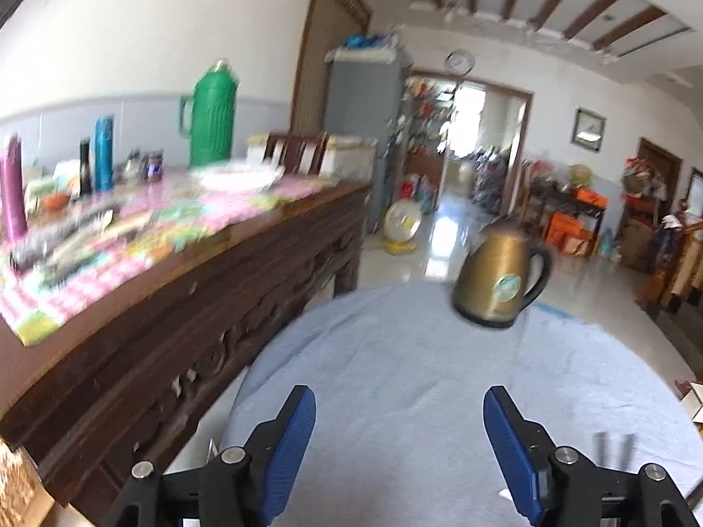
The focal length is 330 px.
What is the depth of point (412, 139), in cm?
409.8
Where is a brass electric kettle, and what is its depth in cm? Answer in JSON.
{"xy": [490, 292], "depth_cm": 62.4}
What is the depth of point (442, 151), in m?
4.111
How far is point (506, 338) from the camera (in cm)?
63.8
